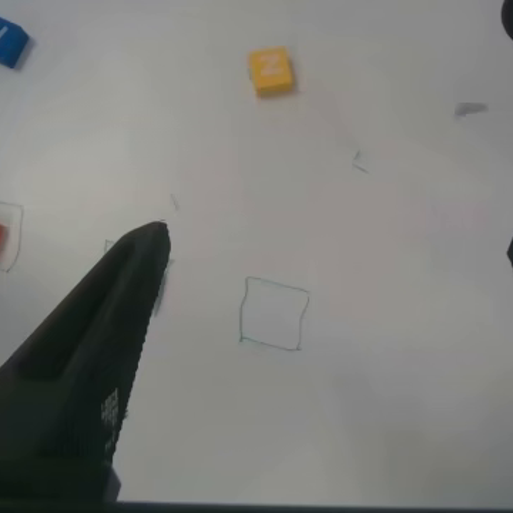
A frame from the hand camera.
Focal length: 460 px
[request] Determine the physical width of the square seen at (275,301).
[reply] 4.6 centimetres
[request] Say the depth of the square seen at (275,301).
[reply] 35.8 centimetres
